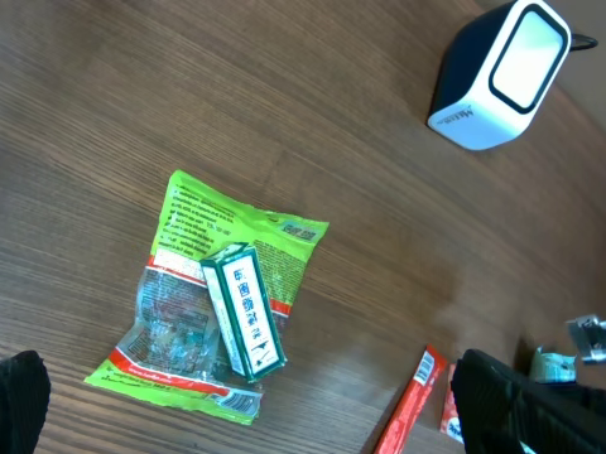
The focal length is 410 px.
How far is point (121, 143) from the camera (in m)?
0.30
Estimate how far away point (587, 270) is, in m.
0.56
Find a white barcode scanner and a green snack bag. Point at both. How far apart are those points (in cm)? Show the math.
White barcode scanner: at (509, 49), depth ≈ 37.0 cm
Green snack bag: at (167, 367), depth ≈ 28.1 cm
Gap in the image plane ≈ 39.1 cm
Depth gap = 37.0 − 28.1 = 8.9 cm
Total distance = √(gap in the image plane² + depth gap²) = √(39.1² + 8.9²) = 40.1 cm
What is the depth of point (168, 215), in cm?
28.9
